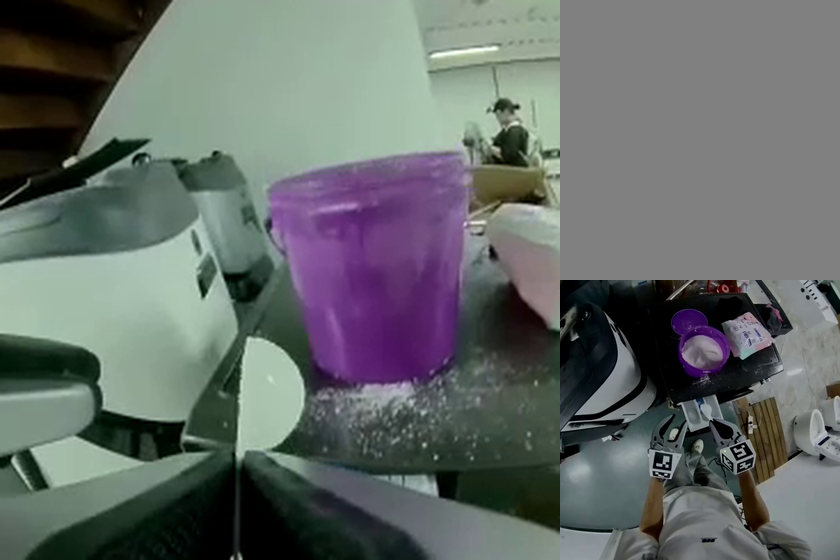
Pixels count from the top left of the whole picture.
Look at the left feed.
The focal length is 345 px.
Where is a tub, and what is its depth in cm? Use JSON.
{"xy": [373, 270], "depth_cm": 23.1}
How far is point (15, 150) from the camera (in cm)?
148.3
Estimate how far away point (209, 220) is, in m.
1.157
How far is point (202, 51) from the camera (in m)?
1.405
